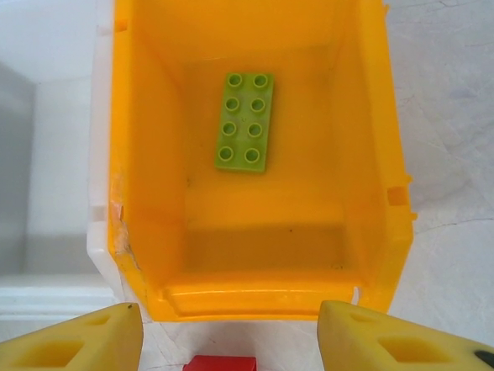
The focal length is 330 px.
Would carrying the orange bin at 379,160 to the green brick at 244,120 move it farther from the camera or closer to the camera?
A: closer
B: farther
B: farther
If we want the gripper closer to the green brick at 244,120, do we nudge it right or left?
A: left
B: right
B: right
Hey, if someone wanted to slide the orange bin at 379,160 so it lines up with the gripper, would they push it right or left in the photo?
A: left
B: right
A: left
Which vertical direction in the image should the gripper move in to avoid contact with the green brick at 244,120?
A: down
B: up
A: down
